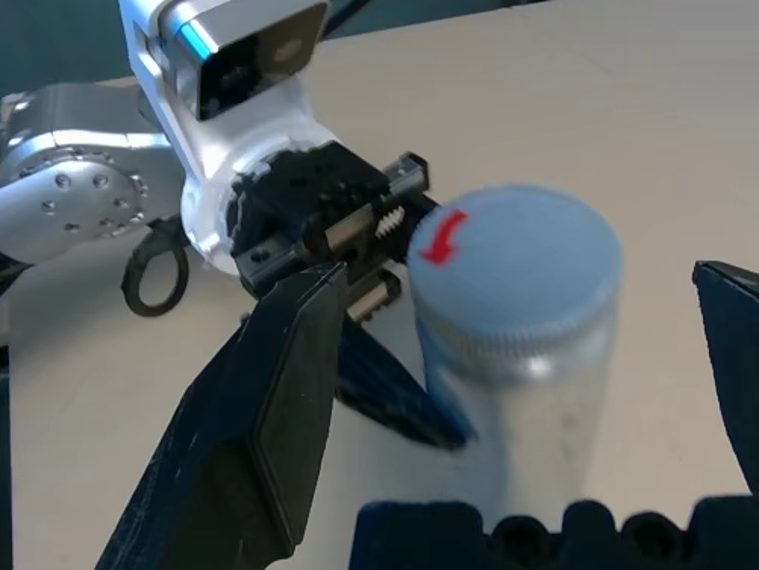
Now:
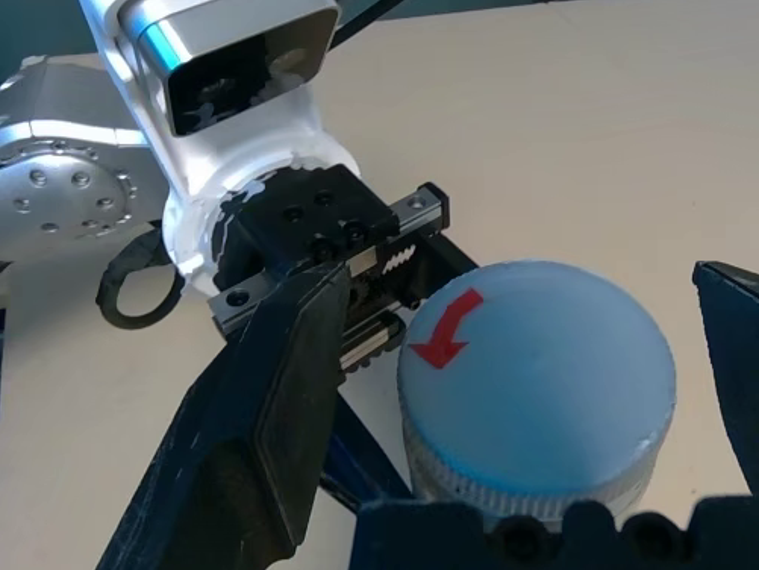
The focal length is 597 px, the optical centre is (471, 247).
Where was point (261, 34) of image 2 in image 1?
[271, 25]
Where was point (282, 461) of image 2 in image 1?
on the gripper
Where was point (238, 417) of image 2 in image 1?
on the gripper
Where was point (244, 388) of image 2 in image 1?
on the gripper
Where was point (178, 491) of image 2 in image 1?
on the gripper
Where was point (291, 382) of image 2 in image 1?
on the gripper
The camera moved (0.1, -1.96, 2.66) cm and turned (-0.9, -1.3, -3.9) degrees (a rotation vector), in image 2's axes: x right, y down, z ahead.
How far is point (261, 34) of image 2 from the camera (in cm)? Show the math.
Match in image 1: (271, 25)
Lens distortion: small
Corrected for the turn = (271, 25) rotated by (0.9, 1.3, 3.9) degrees = (301, 3)
Disparity in x = 301 - 261 = 40 px
Pixels from centre = 301 - 471 = -170 px
Depth = (focal length · move right - pixels from centre · move ahead) / disparity = (597 · 0.1 - (-170) · 2.66) / 40 = (59.7 - (-452.2)) / 40 = 511.9 / 40 = 12.8 cm
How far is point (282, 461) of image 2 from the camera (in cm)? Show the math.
Match in image 1: it moves with the camera, so can't triangulate
Estimated depth ≈ 8.0 cm
